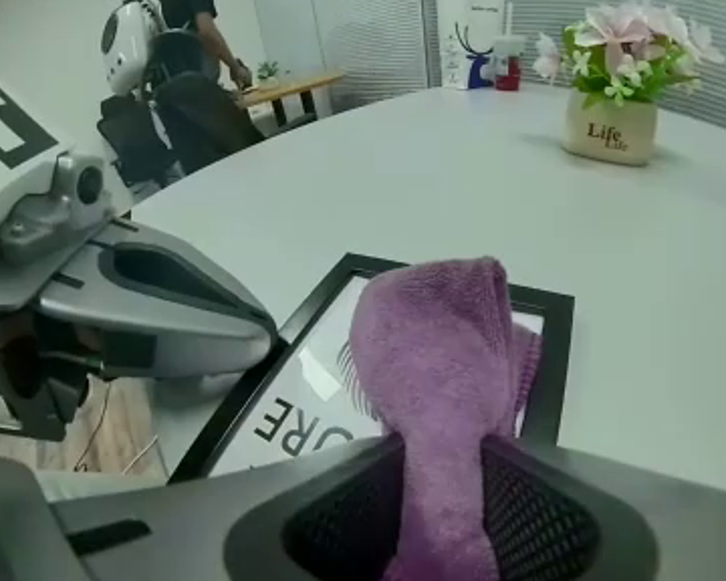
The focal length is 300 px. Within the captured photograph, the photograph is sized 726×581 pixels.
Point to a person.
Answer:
[186, 17]

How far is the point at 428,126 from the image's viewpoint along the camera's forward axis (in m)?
0.460

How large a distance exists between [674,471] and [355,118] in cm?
69.3

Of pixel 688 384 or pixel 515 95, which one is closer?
pixel 688 384

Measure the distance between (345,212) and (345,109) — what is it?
7.944ft

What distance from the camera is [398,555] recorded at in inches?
3.79

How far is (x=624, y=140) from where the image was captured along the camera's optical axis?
0.797 feet

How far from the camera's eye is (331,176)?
0.364m

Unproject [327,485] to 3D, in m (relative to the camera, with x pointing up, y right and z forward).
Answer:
(-0.049, -0.011, 0.072)

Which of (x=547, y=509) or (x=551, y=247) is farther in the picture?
(x=551, y=247)

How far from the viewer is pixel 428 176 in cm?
31.1

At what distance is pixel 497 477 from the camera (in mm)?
82

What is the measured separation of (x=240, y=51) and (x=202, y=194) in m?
3.445

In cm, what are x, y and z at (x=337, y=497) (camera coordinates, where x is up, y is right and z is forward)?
(-5.3, -0.9, 7.1)

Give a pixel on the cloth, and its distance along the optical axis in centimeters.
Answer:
[434, 372], 10.9 centimeters

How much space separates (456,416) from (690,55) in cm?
39.6

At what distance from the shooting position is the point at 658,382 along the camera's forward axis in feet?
0.328

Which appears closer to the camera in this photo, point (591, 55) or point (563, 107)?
point (591, 55)

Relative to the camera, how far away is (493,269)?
4.40 inches
